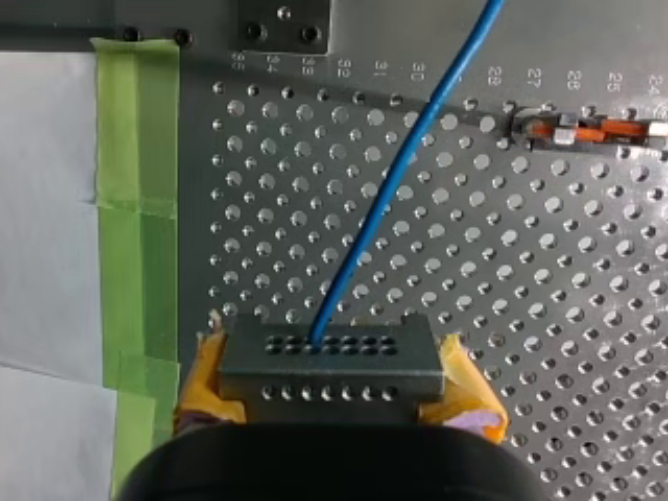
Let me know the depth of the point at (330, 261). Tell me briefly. Somewhere near 0.369 m.
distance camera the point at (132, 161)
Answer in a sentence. It's about 0.374 m away.
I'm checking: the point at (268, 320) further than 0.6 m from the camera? No.
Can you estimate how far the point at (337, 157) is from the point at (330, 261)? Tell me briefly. 0.061 m
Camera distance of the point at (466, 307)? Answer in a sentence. The depth is 0.364 m.
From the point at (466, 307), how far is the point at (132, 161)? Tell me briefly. Around 0.215 m, point to point.
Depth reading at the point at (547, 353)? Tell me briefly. 0.362 m, roughly.
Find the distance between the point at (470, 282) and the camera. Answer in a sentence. It's roughly 0.360 m from the lens.
